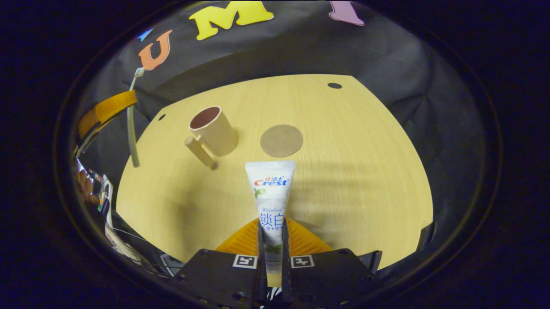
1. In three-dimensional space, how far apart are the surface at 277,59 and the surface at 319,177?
563 millimetres
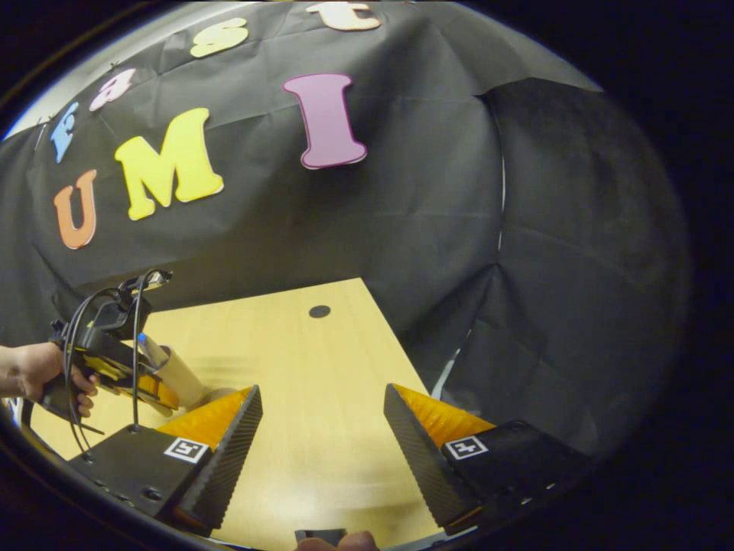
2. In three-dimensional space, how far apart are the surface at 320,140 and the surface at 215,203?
331 millimetres
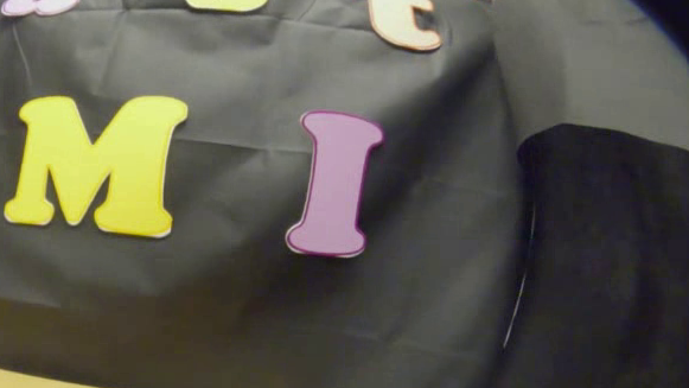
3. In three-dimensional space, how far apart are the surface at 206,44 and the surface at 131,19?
190 millimetres
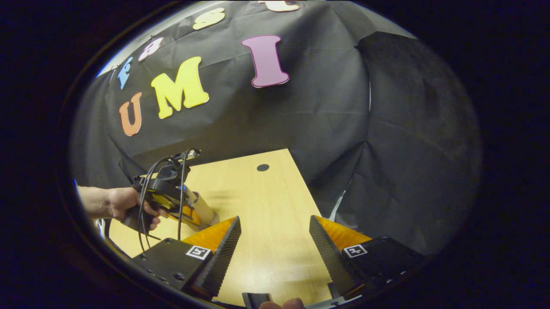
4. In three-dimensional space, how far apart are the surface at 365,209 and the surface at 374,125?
557 millimetres
